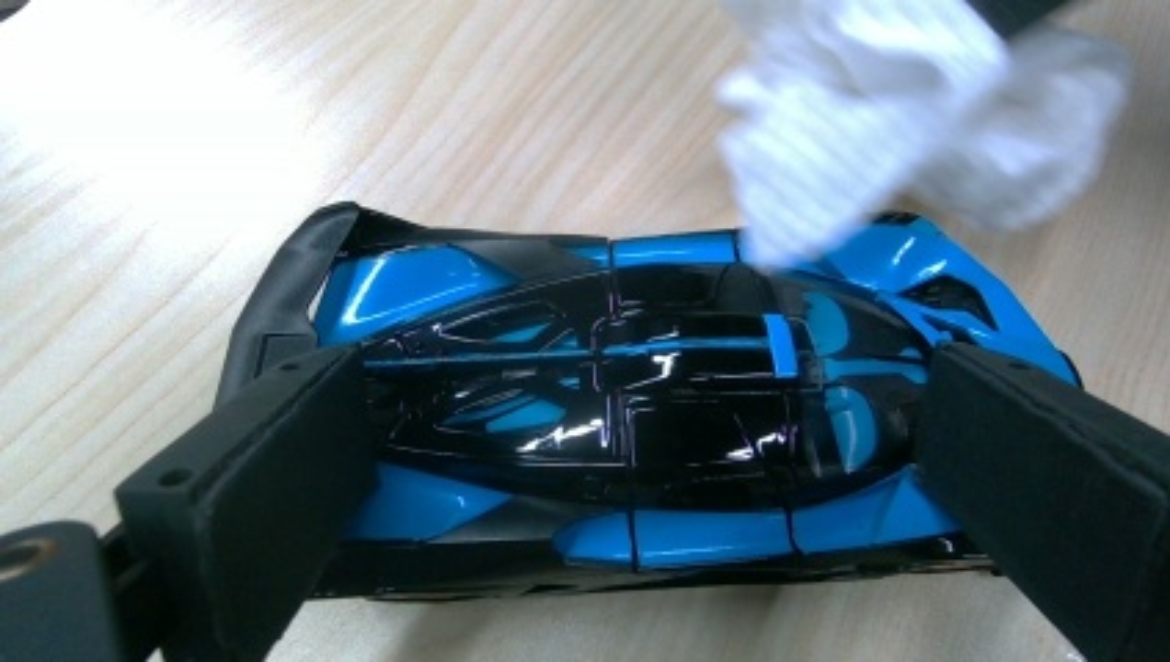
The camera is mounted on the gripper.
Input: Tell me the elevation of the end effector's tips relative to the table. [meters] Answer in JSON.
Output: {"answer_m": 0.016}
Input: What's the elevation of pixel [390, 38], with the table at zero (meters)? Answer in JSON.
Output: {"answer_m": 0.000}
